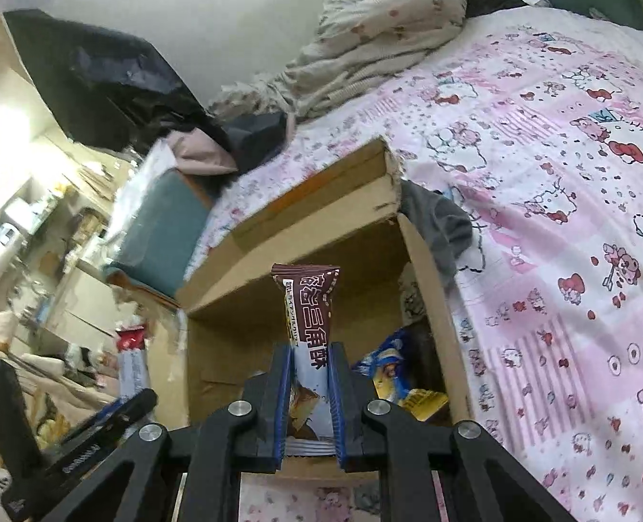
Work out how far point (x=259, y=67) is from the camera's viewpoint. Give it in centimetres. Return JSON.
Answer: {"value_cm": 131.6}
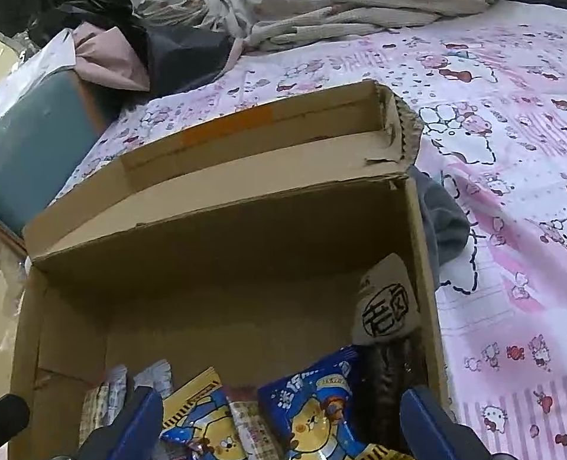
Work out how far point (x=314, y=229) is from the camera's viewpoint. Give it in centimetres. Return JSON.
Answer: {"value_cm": 21.3}
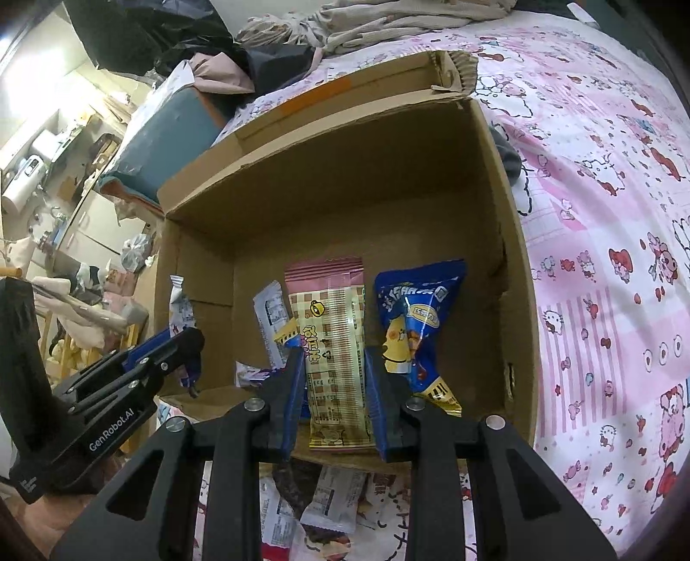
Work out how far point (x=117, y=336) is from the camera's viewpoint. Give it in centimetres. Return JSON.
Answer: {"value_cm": 119.7}
